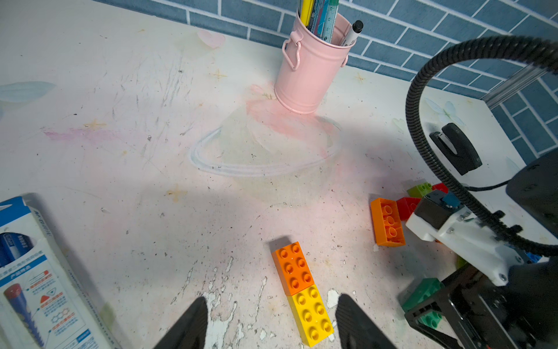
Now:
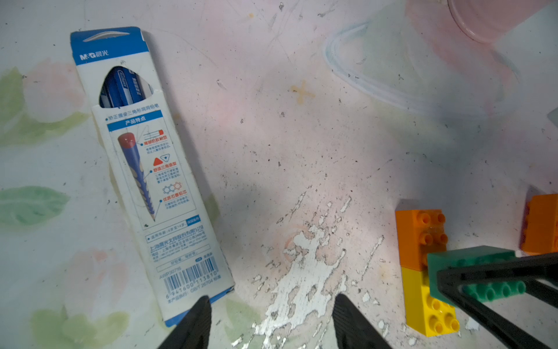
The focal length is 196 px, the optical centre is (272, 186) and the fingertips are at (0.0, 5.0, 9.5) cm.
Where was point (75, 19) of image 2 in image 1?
out of view
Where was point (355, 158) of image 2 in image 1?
[230, 225]
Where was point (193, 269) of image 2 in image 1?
out of view
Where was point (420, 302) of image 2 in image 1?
[299, 320]
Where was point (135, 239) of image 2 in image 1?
out of view
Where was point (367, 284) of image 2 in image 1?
[261, 322]
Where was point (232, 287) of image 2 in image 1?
out of view
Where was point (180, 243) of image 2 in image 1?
out of view
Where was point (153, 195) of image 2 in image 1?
[42, 329]
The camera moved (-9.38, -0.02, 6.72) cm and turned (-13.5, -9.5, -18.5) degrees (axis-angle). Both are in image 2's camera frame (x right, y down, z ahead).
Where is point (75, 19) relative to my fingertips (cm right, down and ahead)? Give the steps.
In image 1: out of view, so can't triangulate
Depth ~ 15.5 cm
Right of the camera ~ -15.5 cm
Down from the camera ~ -12.5 cm
From the fingertips = (right, down, depth) - fingertips = (-15.5, -12.5, 15.5) - (0.0, 5.0, 9.5) = (-15.5, -17.5, 6.0) cm
Is that point where the fingertips would close? no
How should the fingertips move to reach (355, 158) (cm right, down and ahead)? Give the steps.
In image 1: (230, 225)
Lens distortion: small
Without the rotation = (230, 225) rotated by (13.5, 9.5, 18.5) degrees = (261, 169)
Shift in x = 261 - 355 = -94 px
Pixels from centre = 261 - 272 = -11 px
Depth = (focal length * move right - pixels from centre * move ahead) / shift = (196 * (-9.38) - (-11) * 6.72) / (-94) = (-1838.48 - (-73.92)) / (-94) = -1764.56 / (-94) = 18.8 cm
Right of the camera ~ 8.0 cm
Down from the camera ~ -2.5 cm
From the fingertips = (right, down, depth) - fingertips = (8.0, -2.5, 18.8) - (0.0, 5.0, 9.5) = (8.0, -7.5, 9.3) cm
Is that point where the fingertips would close? no
